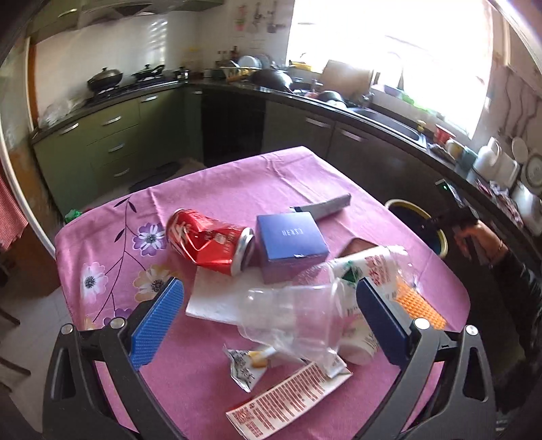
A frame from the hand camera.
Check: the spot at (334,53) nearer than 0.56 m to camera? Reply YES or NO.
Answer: NO
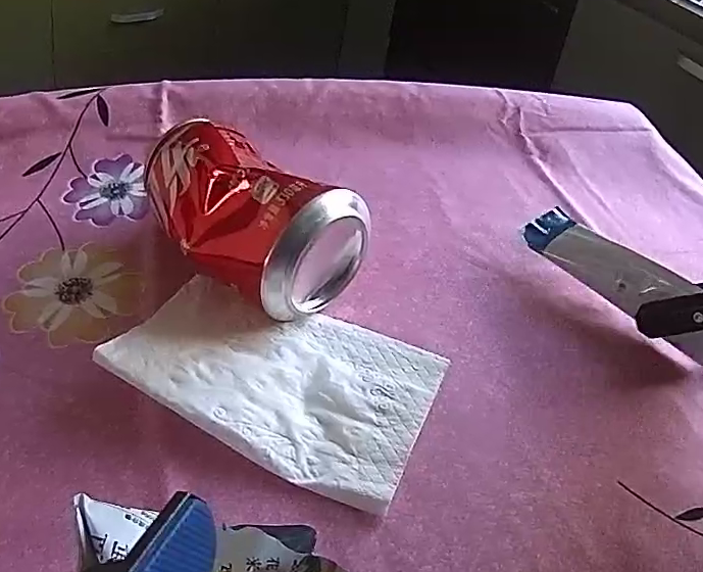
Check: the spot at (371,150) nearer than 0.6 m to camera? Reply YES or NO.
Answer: YES
